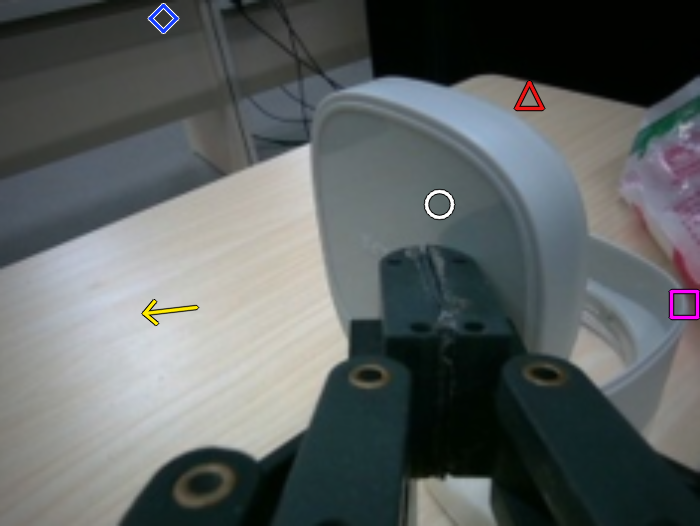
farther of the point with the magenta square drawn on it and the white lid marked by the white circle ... point with the magenta square drawn on it
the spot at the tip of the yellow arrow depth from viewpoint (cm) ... 35.4
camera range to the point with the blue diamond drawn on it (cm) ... 151.4
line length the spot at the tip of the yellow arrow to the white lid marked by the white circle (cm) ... 28.5
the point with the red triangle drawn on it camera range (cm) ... 56.8
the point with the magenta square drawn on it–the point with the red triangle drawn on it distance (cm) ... 47.5
